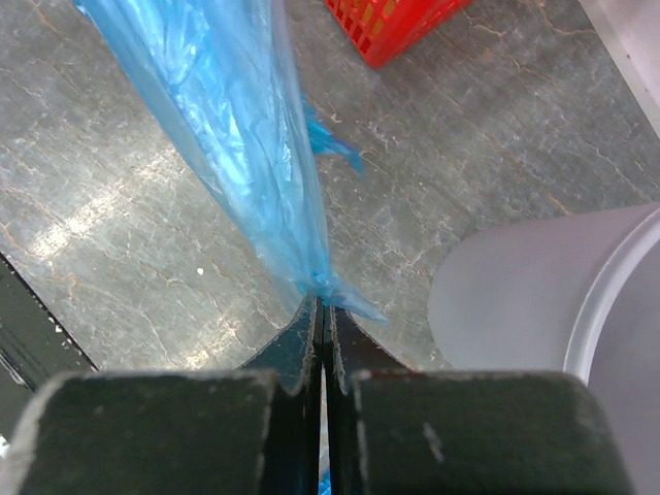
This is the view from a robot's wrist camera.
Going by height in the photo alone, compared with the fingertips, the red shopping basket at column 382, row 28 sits higher.
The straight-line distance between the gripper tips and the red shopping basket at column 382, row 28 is 11.8 inches.
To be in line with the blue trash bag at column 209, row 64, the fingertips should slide 1.5 inches to the left.
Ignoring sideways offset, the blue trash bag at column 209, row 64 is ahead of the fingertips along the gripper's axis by 2.2 inches.
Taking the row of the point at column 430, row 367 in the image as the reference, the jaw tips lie above it.
